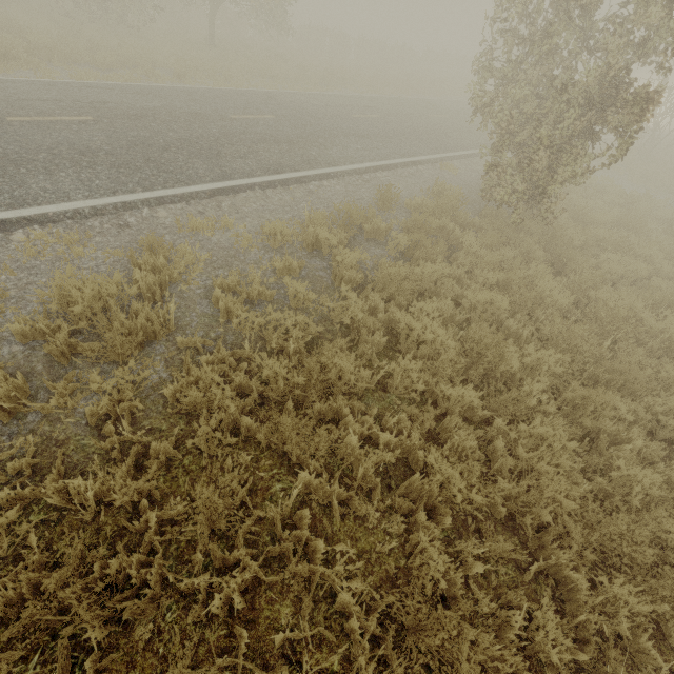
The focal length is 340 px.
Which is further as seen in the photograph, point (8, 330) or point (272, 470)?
point (8, 330)

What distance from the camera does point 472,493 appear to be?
3.02 meters

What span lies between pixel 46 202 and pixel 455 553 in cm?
724

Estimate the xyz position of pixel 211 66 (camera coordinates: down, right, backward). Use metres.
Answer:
(-10.70, -4.99, -13.35)

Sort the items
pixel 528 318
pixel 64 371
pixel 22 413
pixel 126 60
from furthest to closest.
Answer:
pixel 126 60
pixel 528 318
pixel 64 371
pixel 22 413

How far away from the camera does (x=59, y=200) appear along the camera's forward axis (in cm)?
532

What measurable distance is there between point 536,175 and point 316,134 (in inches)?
249

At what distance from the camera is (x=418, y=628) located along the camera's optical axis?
2547 millimetres

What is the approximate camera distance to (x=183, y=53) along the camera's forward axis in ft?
48.3

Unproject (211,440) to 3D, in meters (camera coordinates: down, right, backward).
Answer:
(1.02, -1.23, -3.30)

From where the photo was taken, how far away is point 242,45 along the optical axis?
18.6 metres

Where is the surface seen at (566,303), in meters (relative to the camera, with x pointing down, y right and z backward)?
(-0.57, 3.92, -5.76)

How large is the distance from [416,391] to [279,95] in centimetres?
1351

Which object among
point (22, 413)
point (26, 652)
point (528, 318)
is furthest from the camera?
point (528, 318)

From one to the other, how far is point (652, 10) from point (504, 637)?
30.1 feet

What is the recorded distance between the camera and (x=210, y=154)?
7.59 meters

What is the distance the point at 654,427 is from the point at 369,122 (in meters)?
12.3

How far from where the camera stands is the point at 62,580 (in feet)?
7.35

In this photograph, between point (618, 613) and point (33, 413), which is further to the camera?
point (33, 413)

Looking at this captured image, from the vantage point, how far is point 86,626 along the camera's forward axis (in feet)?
7.14

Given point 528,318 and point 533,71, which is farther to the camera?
point 533,71

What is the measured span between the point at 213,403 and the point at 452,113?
1943 centimetres

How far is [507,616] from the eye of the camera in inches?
114
